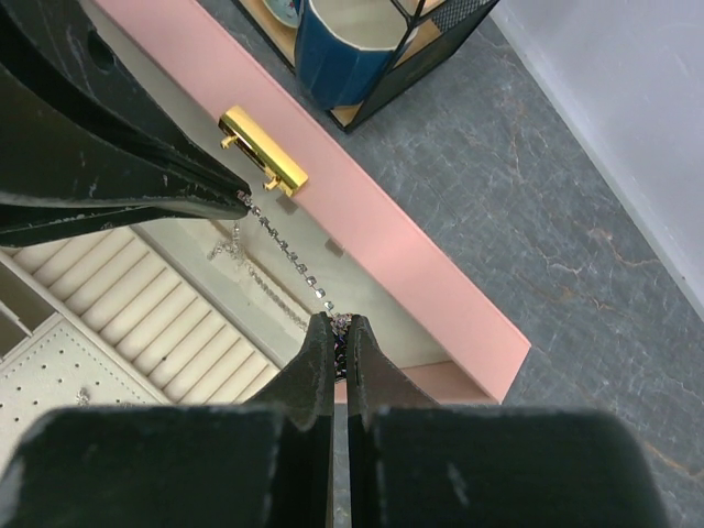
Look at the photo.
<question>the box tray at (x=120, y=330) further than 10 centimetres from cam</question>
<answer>Yes.</answer>
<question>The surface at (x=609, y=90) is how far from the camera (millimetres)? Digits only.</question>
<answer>464</answer>
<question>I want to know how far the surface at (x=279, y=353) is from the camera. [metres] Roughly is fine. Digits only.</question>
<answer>0.30</answer>
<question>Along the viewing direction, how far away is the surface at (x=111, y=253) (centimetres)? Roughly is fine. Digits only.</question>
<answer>28</answer>
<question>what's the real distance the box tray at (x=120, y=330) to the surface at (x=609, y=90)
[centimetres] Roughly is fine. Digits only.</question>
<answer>52</answer>
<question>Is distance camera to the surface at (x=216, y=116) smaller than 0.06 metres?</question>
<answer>No.</answer>
